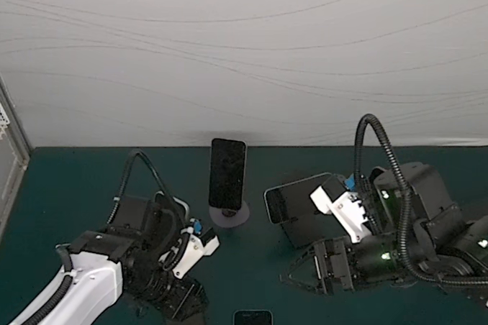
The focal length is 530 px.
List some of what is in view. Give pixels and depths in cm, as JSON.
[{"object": "back upright black phone", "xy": [226, 186], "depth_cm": 106.7}]
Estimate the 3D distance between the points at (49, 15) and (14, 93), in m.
0.228
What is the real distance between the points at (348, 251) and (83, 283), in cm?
30.2
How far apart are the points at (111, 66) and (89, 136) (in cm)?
22.9
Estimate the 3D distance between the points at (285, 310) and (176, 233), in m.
0.304
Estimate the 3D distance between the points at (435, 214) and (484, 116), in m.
0.759
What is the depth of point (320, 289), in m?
0.639
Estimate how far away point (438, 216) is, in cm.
56.0
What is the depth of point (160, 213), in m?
0.752
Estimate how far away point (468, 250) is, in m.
0.517
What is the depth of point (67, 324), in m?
0.516
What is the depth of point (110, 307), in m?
0.611
